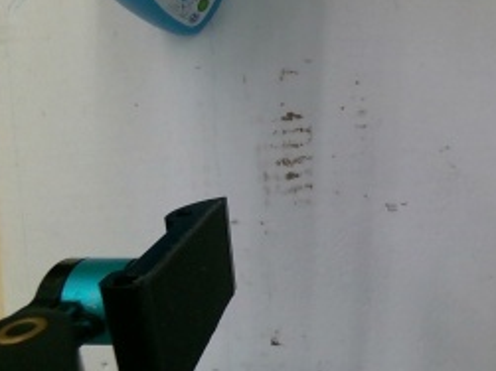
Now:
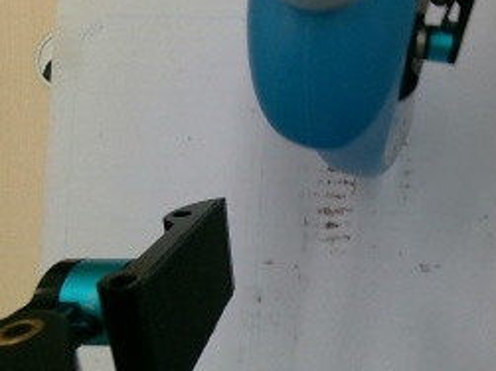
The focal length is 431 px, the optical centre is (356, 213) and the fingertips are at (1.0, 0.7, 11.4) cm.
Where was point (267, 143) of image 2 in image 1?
[216, 99]
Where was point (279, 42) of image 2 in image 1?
out of view
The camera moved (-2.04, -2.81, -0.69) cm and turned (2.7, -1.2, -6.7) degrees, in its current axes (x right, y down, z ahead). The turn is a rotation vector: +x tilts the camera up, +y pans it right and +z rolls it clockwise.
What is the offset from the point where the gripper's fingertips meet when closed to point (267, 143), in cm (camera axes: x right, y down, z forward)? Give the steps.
Same point in image 1: (216, 99)
Lens distortion: small
Corrected for the turn = (216, 99) rotated by (-2.7, 1.2, 6.7) degrees = (240, 106)
Shift in y = 106 - 143 = -37 px
Pixels from centre = 106 - 213 = -107 px
Depth = (focal length × move down - pixels from centre × move ahead) / shift = (431 × (-2.81) - (-107) × (-0.69)) / (-37) = (-1211.11 - 73.83) / (-37) = -1284.94 / (-37) = 34.7 cm
Right of the camera = (x - centre x) × depth / focal length = (267 - 356) × 34.7 / 431 = -7.2 cm
Down from the camera = (y - centre y) × depth / focal length = (143 - 213) × 34.7 / 431 = -5.6 cm
From the fingertips = (right, down, depth) - fingertips = (-7.2, -5.6, 34.7) - (1.0, 0.7, 11.4) = (-8.2, -6.3, 23.3) cm
Between the fingers? no
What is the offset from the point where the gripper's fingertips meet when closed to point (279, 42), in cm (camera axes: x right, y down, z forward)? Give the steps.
Same point in image 1: out of view, so can't triangulate
Depth ≈ 12.2 cm
Right of the camera = (x - centre x) × depth / focal length = (279 - 356) × 12.2 / 431 = -2.2 cm
Down from the camera = (y - centre y) × depth / focal length = (42 - 213) × 12.2 / 431 = -4.8 cm
From the fingertips = (right, down, depth) - fingertips = (-2.2, -4.8, 12.2) - (1.0, 0.7, 11.4) = (-3.2, -5.5, 0.8) cm
Between the fingers? no
